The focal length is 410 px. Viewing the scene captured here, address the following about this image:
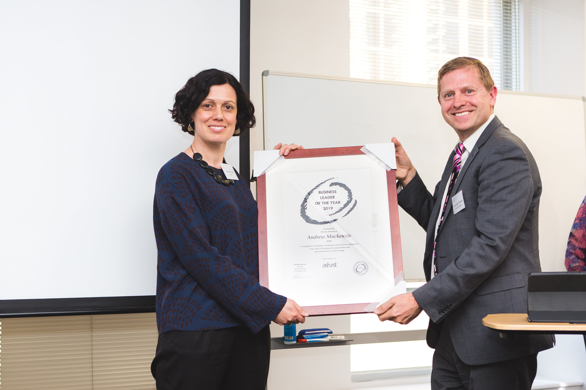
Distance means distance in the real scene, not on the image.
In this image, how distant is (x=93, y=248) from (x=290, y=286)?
0.92 meters

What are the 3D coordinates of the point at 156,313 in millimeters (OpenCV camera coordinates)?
(-490, 427, 1489)

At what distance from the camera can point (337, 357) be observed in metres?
3.46

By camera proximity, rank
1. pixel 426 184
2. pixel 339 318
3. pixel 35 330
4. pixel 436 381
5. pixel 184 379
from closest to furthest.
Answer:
pixel 184 379, pixel 436 381, pixel 35 330, pixel 426 184, pixel 339 318

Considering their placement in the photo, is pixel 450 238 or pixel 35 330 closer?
pixel 450 238

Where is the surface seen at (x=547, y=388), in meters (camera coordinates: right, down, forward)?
(1.93, 1.47, 3.13)

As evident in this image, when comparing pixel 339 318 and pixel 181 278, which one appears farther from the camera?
pixel 339 318

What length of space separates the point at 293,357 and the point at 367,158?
2.24 m

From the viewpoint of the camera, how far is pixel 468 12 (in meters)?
4.14

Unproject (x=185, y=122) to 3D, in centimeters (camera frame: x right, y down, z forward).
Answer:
(-43, -29, 166)

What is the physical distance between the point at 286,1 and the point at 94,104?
220cm

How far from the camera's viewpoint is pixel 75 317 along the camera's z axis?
7.02 feet

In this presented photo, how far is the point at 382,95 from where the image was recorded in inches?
112

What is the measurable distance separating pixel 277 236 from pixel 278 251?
0.19ft

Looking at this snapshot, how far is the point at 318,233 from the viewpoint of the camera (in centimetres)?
165

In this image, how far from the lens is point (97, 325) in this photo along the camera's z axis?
2.16 metres

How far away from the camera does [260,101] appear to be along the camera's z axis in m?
3.34

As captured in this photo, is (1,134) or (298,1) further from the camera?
(298,1)

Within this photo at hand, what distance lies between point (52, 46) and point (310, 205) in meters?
1.35

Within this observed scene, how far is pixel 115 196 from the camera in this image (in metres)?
1.88

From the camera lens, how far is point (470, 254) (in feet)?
4.65

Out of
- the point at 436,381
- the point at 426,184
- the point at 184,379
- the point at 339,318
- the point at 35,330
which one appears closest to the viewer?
the point at 184,379

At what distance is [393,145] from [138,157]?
1146mm
